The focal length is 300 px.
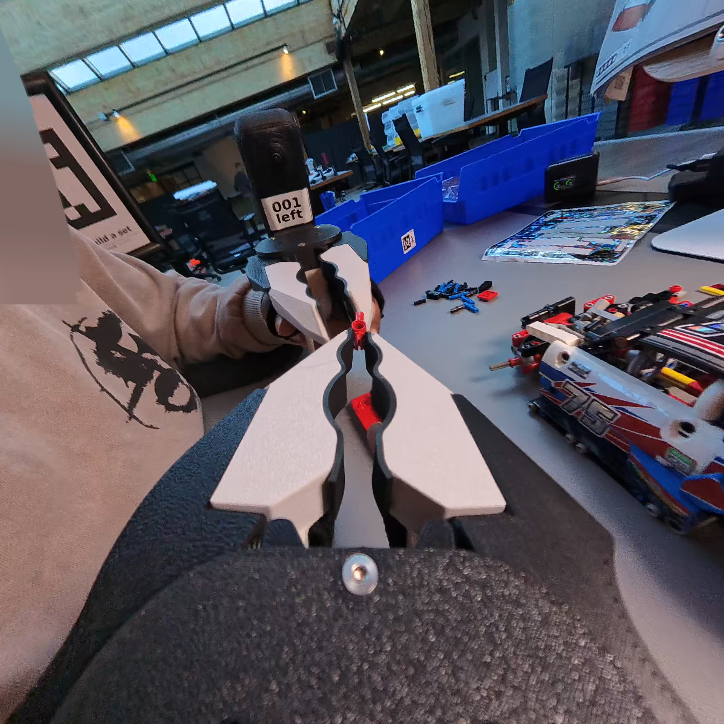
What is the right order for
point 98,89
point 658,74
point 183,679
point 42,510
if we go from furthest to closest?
point 98,89 > point 658,74 > point 42,510 > point 183,679

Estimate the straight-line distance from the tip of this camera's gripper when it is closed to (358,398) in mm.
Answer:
124

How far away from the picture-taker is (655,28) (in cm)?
26.1

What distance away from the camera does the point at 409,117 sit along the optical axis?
165.75 inches

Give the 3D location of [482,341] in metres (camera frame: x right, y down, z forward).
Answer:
(0.116, -0.020, 0.294)

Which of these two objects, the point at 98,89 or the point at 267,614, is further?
the point at 98,89

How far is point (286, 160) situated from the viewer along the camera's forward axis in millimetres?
226

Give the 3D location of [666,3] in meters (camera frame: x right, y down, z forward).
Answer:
(0.252, -0.298, 0.252)

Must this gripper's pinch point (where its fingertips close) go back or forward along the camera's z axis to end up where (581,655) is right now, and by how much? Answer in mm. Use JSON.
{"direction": "back", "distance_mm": 111}

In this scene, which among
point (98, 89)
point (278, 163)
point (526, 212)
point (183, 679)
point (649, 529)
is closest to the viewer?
point (183, 679)

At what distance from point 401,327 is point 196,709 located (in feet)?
1.126

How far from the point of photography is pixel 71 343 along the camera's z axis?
9.33 inches

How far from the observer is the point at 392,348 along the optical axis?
0.388 ft

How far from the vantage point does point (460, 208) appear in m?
0.582

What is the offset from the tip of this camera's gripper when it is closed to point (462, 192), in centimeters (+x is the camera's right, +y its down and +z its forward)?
(18.5, -29.5, 40.4)

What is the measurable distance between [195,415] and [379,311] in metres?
0.226

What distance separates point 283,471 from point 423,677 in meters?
0.043

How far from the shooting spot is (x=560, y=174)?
519 mm

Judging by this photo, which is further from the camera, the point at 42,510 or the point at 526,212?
the point at 526,212

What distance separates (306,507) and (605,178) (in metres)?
0.713

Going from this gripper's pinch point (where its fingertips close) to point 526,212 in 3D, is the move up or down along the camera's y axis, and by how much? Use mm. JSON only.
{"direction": "up", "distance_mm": 256}

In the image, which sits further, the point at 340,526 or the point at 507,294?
the point at 507,294

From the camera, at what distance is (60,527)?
6.51 inches

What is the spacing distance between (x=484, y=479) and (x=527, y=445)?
0.149 m

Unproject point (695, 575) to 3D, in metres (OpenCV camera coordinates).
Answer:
(0.136, 0.087, 0.124)

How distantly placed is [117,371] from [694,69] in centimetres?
55.1

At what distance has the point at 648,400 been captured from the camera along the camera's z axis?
5.58 inches
